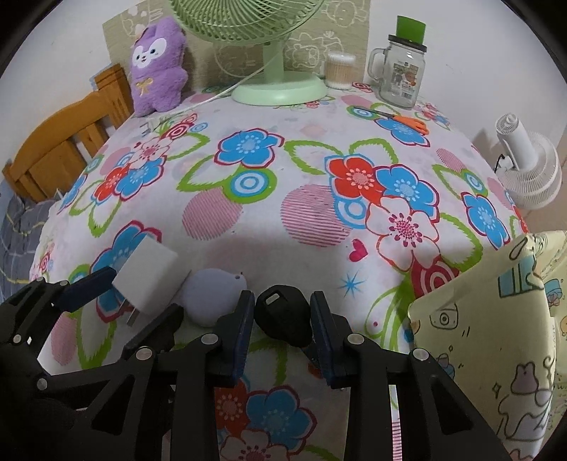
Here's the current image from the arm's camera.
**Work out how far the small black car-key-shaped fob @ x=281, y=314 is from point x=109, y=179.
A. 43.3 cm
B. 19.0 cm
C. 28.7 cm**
C

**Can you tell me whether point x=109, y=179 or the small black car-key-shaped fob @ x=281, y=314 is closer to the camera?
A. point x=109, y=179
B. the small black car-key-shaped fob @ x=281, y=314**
B

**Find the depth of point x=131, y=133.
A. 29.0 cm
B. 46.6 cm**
A

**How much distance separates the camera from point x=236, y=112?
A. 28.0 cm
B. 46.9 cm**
A

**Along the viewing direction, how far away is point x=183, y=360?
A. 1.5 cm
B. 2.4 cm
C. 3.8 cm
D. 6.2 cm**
D

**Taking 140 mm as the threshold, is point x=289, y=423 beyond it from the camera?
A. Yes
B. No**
B

